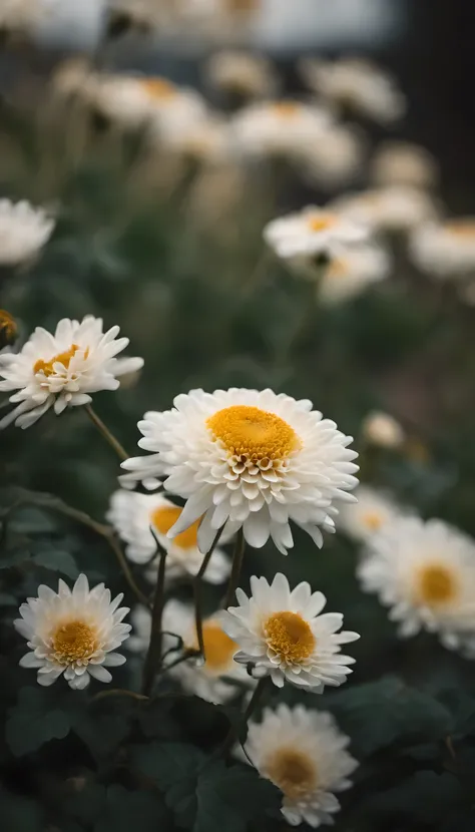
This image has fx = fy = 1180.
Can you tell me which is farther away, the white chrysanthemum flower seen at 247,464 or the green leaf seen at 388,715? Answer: the green leaf
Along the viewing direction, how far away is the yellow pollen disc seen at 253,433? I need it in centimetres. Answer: 27.9 centimetres
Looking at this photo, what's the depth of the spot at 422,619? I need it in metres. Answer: 0.349 metres
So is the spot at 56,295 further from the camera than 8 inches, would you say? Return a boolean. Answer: true
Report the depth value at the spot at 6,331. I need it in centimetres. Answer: 31.0 centimetres
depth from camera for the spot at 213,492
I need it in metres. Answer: 0.271 metres
